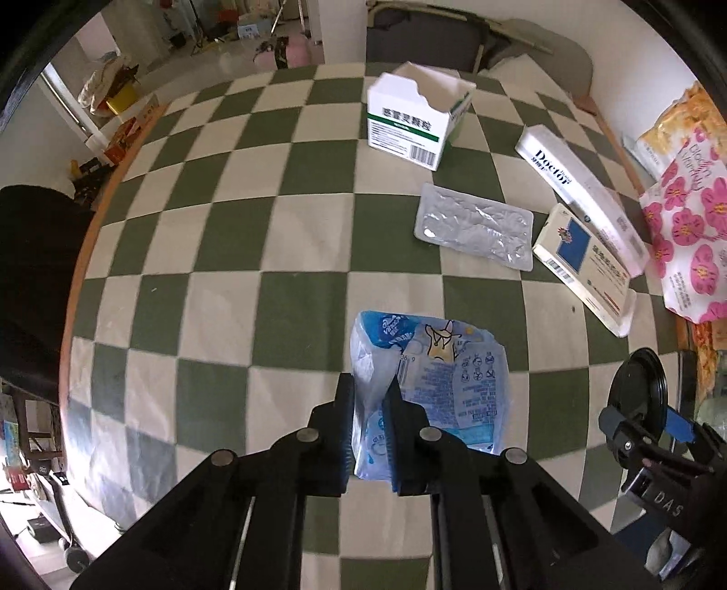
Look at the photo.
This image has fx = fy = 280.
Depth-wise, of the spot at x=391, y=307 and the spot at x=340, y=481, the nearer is the spot at x=340, y=481.
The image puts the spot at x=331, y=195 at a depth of 0.238 meters.
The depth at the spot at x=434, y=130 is 0.198 meters.
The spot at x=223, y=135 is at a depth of 0.270 meters.
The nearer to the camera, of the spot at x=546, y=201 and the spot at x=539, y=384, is the spot at x=539, y=384.
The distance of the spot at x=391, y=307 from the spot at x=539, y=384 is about 0.141 meters.
